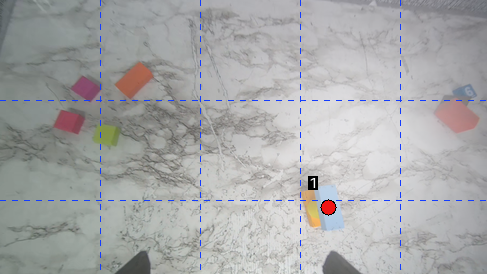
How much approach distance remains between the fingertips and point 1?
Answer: 14.5 cm
